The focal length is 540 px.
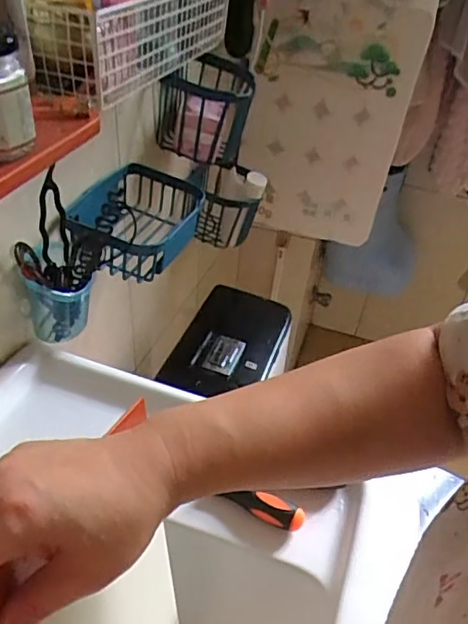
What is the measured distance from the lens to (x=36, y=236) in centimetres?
57.0

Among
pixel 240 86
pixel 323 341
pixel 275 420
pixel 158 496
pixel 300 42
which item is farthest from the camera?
pixel 323 341

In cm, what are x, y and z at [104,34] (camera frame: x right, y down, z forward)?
(-10.6, -21.9, 47.4)

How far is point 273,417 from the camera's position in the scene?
28.0cm

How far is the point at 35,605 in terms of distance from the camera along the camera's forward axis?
224mm

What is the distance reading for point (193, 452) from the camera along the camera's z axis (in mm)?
256

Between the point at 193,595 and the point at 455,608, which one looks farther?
the point at 193,595

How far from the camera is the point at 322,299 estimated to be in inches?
70.21

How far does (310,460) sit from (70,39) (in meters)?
0.393

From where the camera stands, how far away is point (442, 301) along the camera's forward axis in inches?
70.10

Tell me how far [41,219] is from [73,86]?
0.431ft

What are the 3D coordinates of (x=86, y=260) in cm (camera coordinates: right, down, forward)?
(-16.0, -5.2, 58.9)

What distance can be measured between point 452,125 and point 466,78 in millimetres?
141

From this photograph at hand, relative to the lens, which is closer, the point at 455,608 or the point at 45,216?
the point at 455,608

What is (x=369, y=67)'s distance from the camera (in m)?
1.006

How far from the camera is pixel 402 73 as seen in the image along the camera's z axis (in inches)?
40.02

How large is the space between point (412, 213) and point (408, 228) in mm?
53

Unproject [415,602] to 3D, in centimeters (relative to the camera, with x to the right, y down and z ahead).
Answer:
(8.6, 13.8, 23.8)

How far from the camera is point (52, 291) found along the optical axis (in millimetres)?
560

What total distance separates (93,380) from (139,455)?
37.4 centimetres

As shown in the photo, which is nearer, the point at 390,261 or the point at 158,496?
the point at 158,496

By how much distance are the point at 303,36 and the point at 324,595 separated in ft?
2.945

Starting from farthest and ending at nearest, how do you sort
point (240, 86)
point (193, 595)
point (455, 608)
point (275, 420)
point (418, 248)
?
point (418, 248)
point (240, 86)
point (193, 595)
point (275, 420)
point (455, 608)
